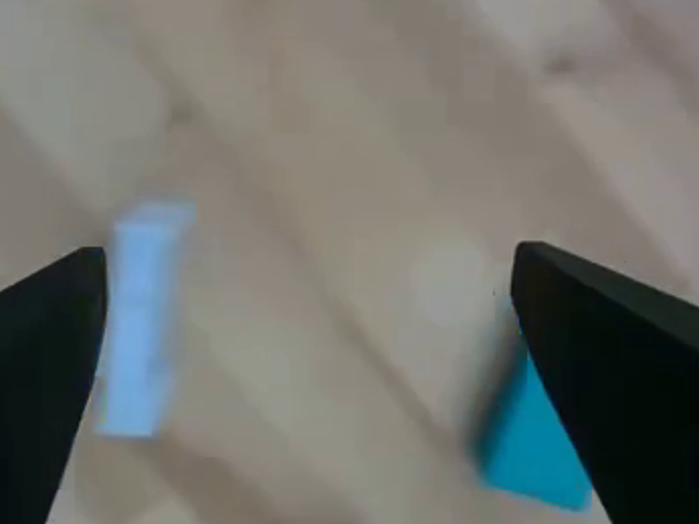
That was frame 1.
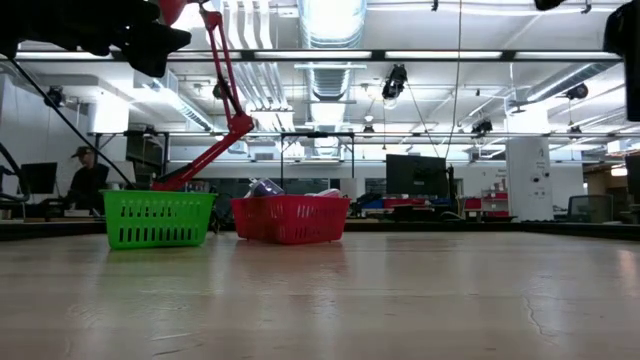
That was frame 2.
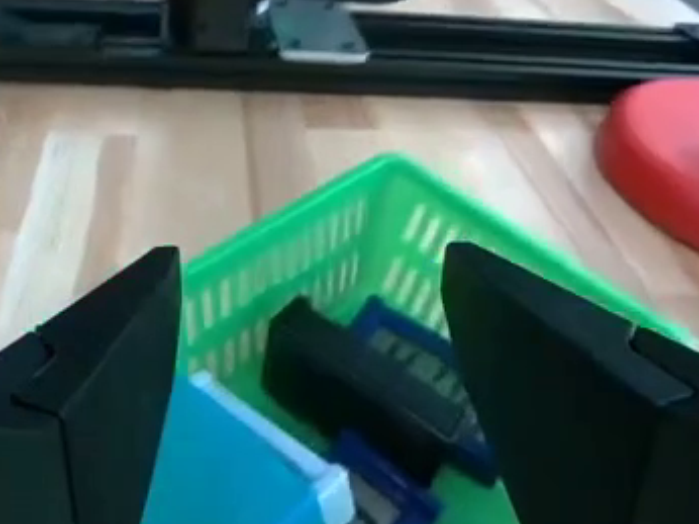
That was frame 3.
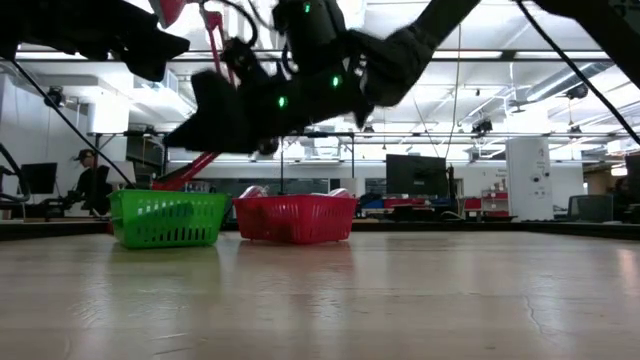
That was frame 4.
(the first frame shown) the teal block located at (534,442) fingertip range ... 141 mm
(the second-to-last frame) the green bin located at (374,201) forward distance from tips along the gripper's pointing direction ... 124 mm
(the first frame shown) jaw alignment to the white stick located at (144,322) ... left by 46 mm, down by 50 mm
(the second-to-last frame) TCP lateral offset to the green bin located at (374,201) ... right by 27 mm
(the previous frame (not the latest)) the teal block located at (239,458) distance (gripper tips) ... 75 mm
